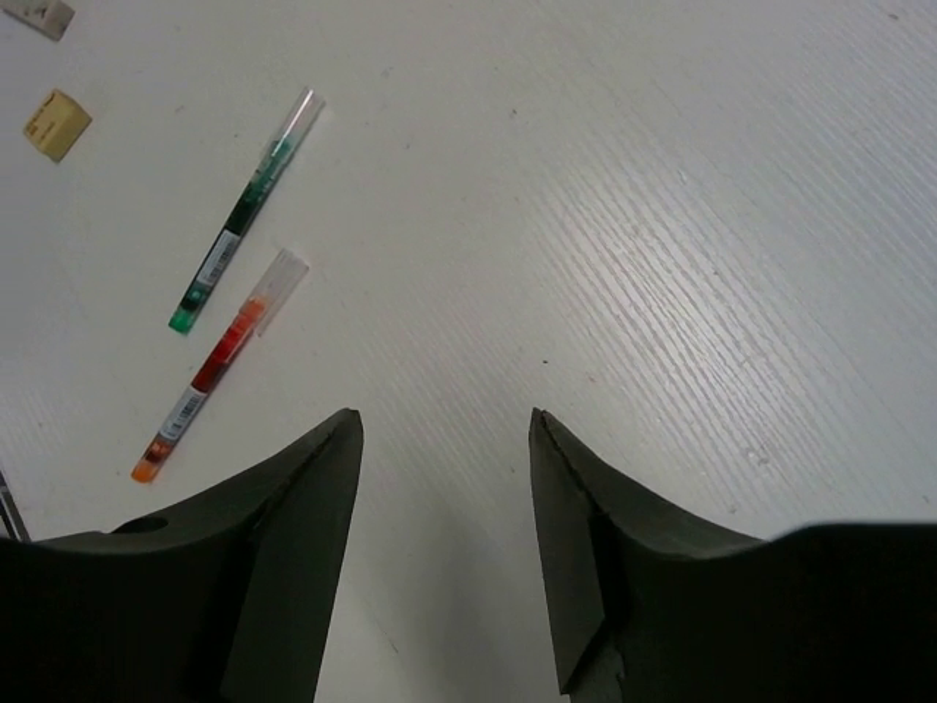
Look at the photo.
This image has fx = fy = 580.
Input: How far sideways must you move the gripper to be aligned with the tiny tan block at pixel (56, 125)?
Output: 229 mm left
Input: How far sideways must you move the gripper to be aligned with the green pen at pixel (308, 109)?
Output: 78 mm left
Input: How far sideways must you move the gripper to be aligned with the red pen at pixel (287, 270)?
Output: 85 mm left
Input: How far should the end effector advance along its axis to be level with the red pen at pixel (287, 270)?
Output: 133 mm
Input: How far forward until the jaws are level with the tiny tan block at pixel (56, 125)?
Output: 223 mm
